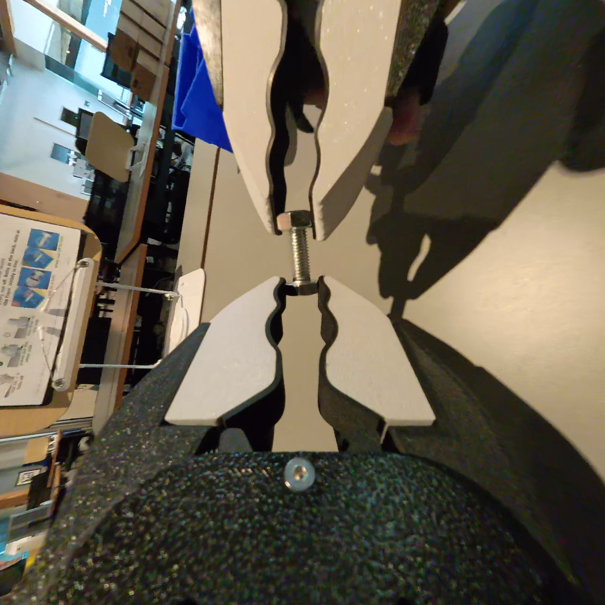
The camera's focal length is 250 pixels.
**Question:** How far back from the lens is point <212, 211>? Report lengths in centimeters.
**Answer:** 47.2

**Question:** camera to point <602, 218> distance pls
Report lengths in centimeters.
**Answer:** 11.2

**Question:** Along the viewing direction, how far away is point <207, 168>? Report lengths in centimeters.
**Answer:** 53.8

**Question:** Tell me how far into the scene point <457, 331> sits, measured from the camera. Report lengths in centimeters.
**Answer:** 14.6

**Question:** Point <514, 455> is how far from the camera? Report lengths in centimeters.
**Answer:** 12.0

